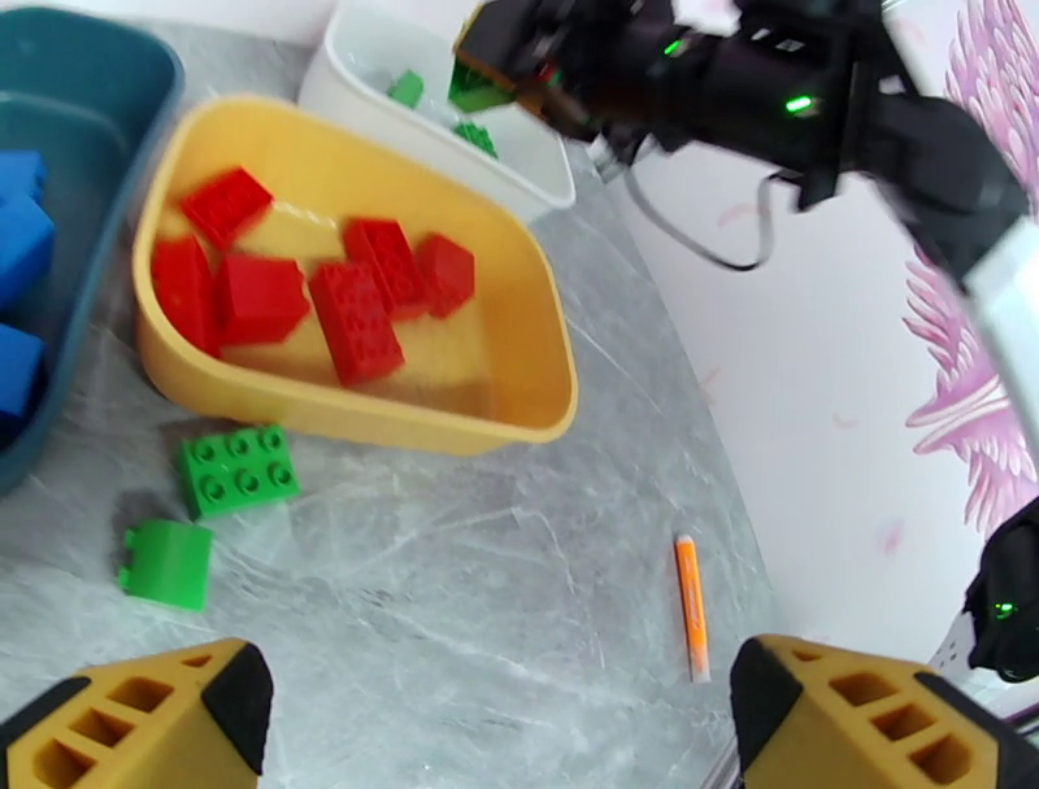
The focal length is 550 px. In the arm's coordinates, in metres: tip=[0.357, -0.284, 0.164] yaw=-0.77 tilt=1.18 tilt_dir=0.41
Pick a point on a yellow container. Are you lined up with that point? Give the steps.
Yellow container: pixel (485, 382)
Where the gripper would land if lowered vertically: (248, 668)
Error right in the image ≈ 0.120 m
Error up in the image ≈ 0.192 m
Image right, in the arm's axes = (cos(yaw), sin(yaw)) = (cos(-0.77), sin(-0.77)) = (0.718, -0.696)
Image up, in the arm's axes = (-sin(yaw), cos(yaw)) = (0.696, 0.718)
Move = error right * image right + error up * image up = 0.120 * (0.718, -0.696) + 0.192 * (0.696, 0.718) = (0.220, 0.054) m
Goal = tip + move = (0.357, -0.284) + (0.220, 0.054) = (0.577, -0.230) m
Length of the move = sqrt(0.220^2 + 0.054^2) = 0.227 m
Lined up (within 0.02 m)? 0.227 >= 0.02, so no
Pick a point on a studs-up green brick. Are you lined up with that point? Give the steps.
Studs-up green brick: pixel (239, 470)
Where the gripper would land if lowered vertically: (248, 668)
Error right in the image ≈ -0.022 m
Error up in the image ≈ 0.079 m
Image right, in the arm's axes = (cos(yaw), sin(yaw)) = (cos(-0.77), sin(-0.77)) = (0.718, -0.696)
Image up, in the arm's axes = (-sin(yaw), cos(yaw)) = (0.696, 0.718)
Move = error right * image right + error up * image up = -0.022 * (0.718, -0.696) + 0.079 * (0.696, 0.718) = (0.039, 0.072) m
Goal = tip + move = (0.357, -0.284) + (0.039, 0.072) = (0.396, -0.212) m
Length of the move = sqrt(0.039^2 + 0.072^2) = 0.082 m
Lined up (within 0.02 m)? 0.082 >= 0.02, so no
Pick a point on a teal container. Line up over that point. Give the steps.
Teal container: pixel (124, 91)
Where the gripper would land if lowered vertically: (248, 668)
Error right in the image ≈ -0.169 m
Error up in the image ≈ 0.243 m
Image right, in the arm's axes = (cos(yaw), sin(yaw)) = (cos(-0.77), sin(-0.77)) = (0.718, -0.696)
Image up, in the arm's axes = (-sin(yaw), cos(yaw)) = (0.696, 0.718)
Move = error right * image right + error up * image up = -0.169 * (0.718, -0.696) + 0.243 * (0.696, 0.718) = (0.048, 0.292) m
Goal = tip + move = (0.357, -0.284) + (0.048, 0.292) = (0.405, 0.008) m
Length of the move = sqrt(0.048^2 + 0.292^2) = 0.296 m
Lined up to begin with (within 0.02 m)? 0.296 >= 0.02, so no
